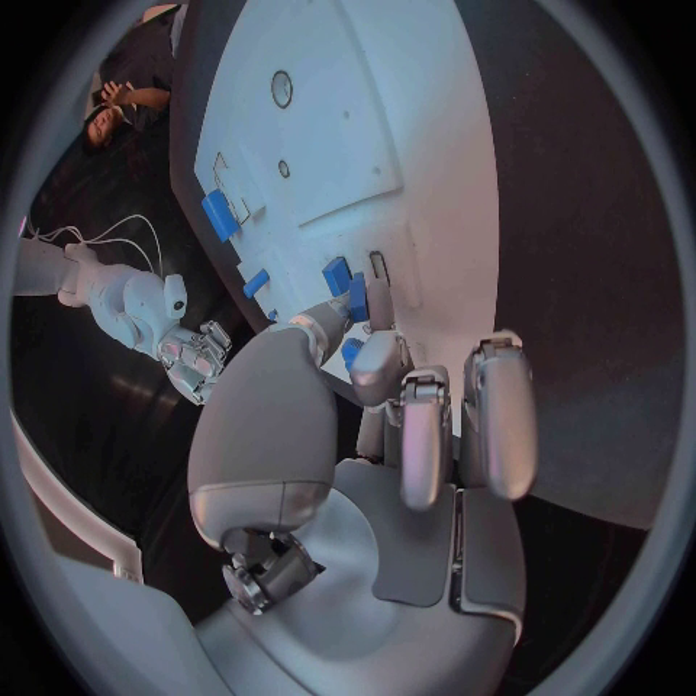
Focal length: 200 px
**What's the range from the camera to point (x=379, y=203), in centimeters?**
11.2 cm

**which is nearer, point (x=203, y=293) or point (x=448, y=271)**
point (x=448, y=271)

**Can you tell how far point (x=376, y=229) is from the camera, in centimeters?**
11.9 cm

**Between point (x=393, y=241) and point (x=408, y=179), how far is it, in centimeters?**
3.3 cm

